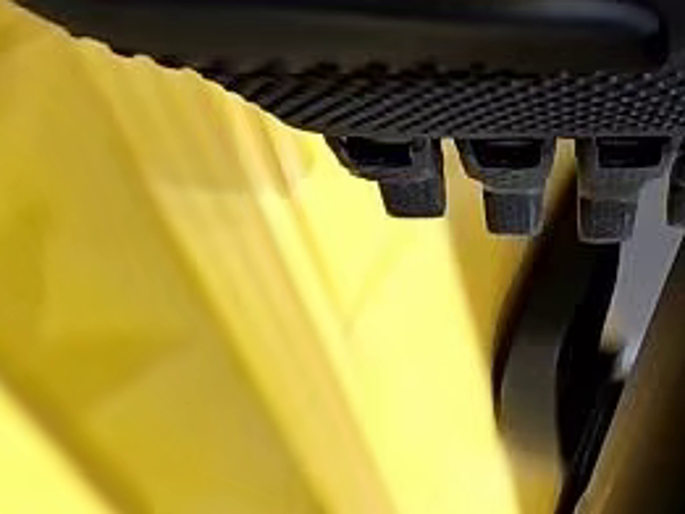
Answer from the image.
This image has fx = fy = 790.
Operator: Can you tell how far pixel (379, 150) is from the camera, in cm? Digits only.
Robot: 12.7
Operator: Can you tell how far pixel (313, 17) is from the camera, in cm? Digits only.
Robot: 6.8
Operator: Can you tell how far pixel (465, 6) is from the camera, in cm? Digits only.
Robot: 6.2
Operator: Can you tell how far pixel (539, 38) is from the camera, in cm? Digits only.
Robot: 6.2
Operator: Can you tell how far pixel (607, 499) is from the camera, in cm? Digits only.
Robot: 7.3
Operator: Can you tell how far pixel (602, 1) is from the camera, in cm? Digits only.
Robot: 5.7
